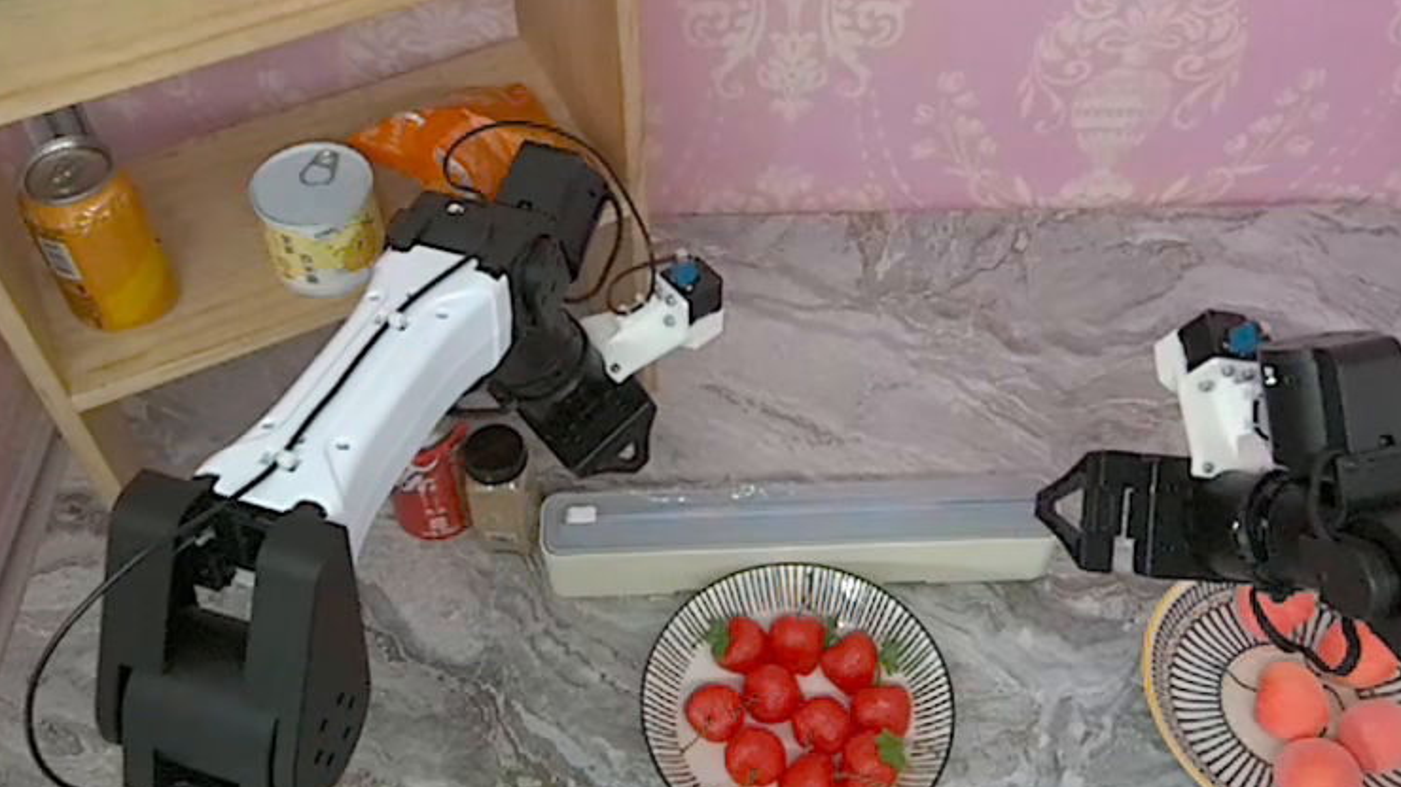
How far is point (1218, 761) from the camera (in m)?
0.911
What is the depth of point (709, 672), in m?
0.939
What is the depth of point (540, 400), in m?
0.812
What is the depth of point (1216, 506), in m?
0.735
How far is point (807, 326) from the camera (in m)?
1.165
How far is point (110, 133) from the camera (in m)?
1.192
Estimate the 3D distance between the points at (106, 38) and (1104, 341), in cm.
77.8
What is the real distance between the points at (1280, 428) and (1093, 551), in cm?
12.6
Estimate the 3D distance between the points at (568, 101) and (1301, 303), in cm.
63.7
